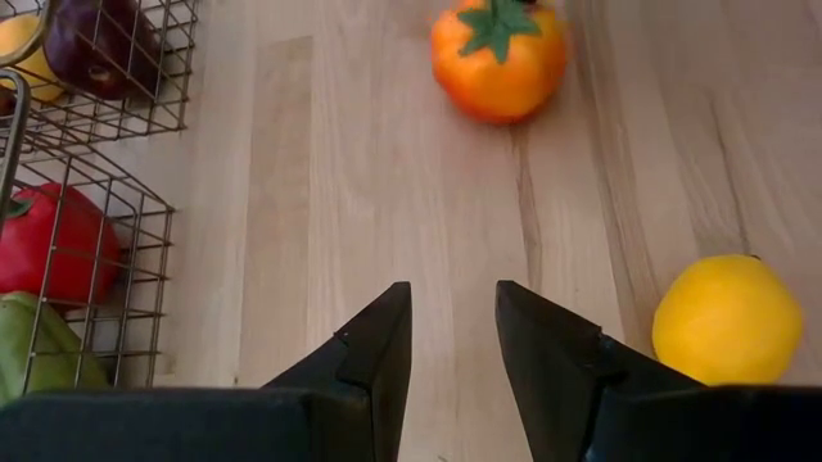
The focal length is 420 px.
> What's the horizontal offset of the dark red apple at (100, 46) from the tool tip in this view?
23.3 centimetres left
> What's the horizontal offset of the lemon at (728, 312) from the tool tip in this view?
12.7 centimetres right
> wrist view, how much up or down to line the jaws with the lemon at (728, 312)?
3.8 centimetres down
> wrist camera: gripper needs up or down to point at the dark red apple at (100, 46)?
up
> How far ahead of your fingertips is the dark red apple at (100, 46), counting only the way the gripper faces?
about 22.1 centimetres
